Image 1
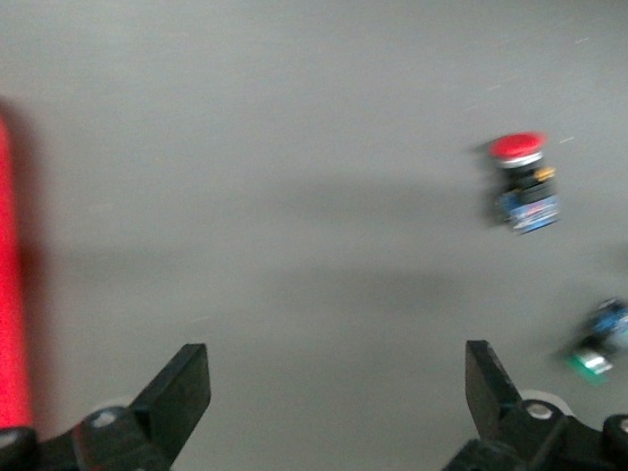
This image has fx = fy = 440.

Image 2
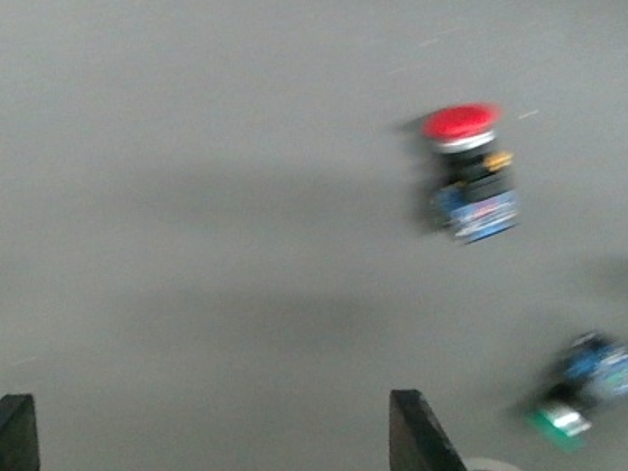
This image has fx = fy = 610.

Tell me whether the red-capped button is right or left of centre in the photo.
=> Right
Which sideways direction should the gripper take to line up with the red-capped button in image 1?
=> Right
